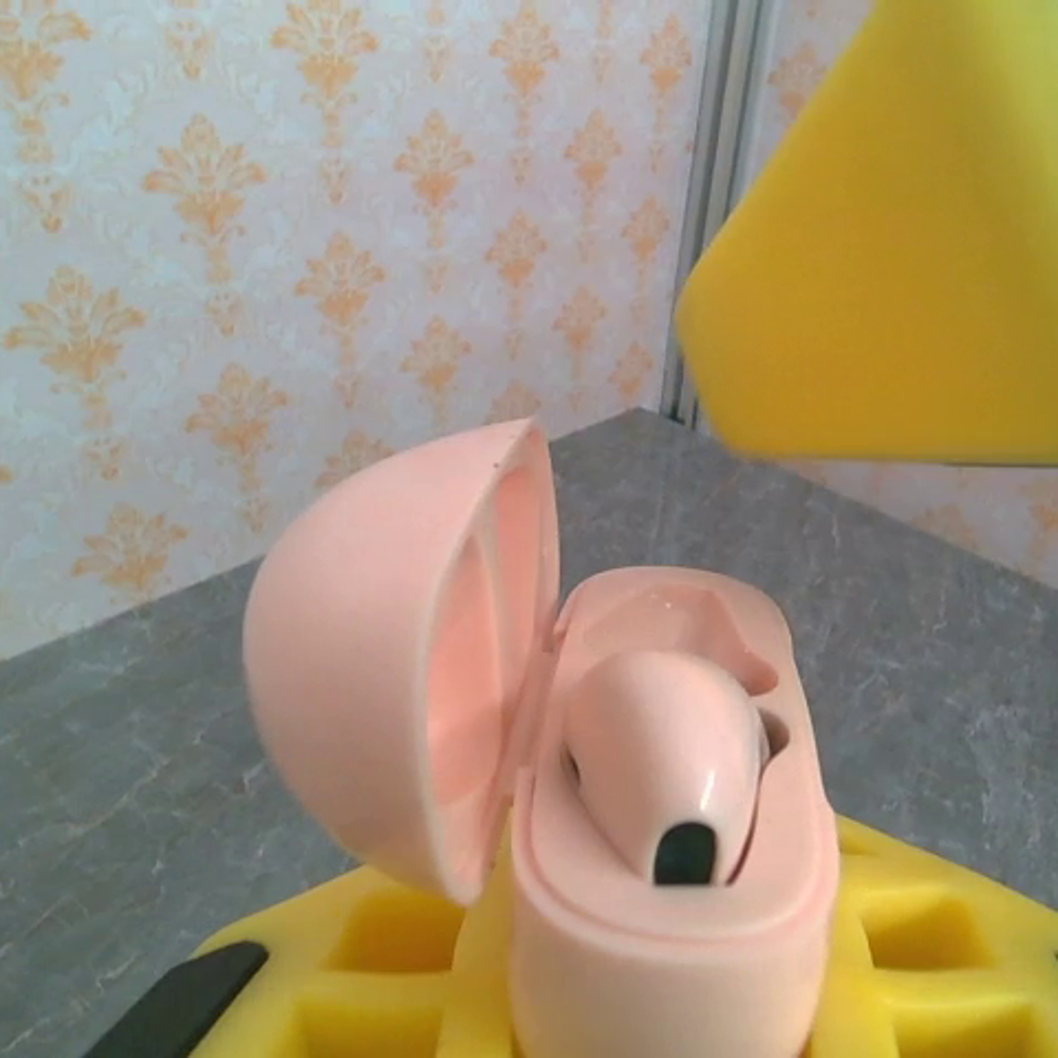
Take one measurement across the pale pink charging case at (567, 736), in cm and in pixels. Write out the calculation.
True size ≈ 4.8 cm
Edges: (341, 483), (812, 1011)
Apparent size = sqrt((812 - 341)^2 + (1011 - 483)^2) = 708 px
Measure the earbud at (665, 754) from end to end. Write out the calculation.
True size ≈ 1.5 cm
Edges: (665, 653), (665, 882)
Apparent size = 882 - 653 = 229 px
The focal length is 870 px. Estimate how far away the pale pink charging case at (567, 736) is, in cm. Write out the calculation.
Distance = focal length * true size / apparent size = 870 * 4.8 / 708 = 5.9 cm
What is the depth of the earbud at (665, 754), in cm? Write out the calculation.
Distance = focal length * true size / apparent size = 870 * 1.5 / 229 = 5.7 cm
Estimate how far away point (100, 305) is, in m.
0.408
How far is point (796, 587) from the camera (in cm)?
57.6
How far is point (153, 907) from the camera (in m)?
0.334
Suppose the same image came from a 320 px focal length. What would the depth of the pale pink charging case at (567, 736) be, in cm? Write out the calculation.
Distance = focal length * true size / apparent size = 320 * 4.8 / 708 = 2.2 cm
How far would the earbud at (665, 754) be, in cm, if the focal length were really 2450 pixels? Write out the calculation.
Distance = focal length * true size / apparent size = 2450 * 1.5 / 229 = 16.0 cm
